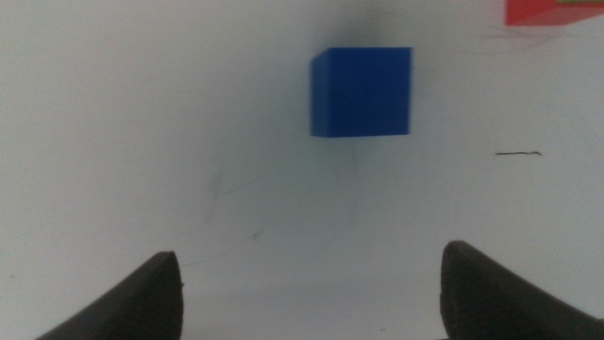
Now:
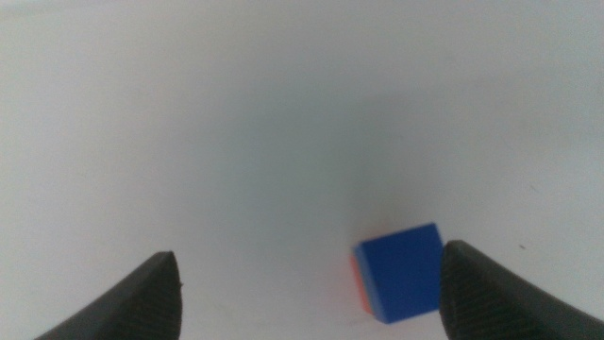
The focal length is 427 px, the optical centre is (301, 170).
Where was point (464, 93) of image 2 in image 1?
out of view
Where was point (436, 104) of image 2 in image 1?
out of view
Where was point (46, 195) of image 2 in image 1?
out of view
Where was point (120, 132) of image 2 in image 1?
out of view
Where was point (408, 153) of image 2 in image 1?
out of view
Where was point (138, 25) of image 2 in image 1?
out of view
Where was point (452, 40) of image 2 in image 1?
out of view
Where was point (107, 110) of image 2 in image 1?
out of view
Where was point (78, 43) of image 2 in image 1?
out of view
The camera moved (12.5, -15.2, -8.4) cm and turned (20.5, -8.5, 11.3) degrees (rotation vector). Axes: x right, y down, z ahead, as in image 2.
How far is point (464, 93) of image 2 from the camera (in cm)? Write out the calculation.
Match in image 1: out of view, so can't triangulate
Depth ≈ 45.9 cm
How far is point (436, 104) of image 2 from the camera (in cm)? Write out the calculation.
Match in image 1: out of view, so can't triangulate
Depth ≈ 45.5 cm
